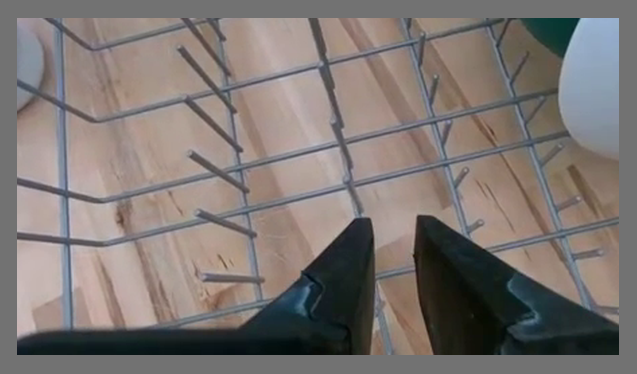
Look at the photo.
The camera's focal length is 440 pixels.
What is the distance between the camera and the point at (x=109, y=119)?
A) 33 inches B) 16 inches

B)

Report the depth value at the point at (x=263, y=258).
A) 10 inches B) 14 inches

B)

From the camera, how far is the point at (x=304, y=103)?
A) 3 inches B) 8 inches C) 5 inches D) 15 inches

D)

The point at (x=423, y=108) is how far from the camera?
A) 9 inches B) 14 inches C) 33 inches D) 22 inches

B)

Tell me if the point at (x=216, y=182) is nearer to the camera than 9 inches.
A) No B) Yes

A)

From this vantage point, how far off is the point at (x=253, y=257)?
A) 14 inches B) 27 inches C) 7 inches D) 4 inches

A)

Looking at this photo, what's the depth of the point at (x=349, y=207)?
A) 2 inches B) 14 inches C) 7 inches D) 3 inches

B)

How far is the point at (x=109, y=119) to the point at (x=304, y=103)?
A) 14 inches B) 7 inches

B)

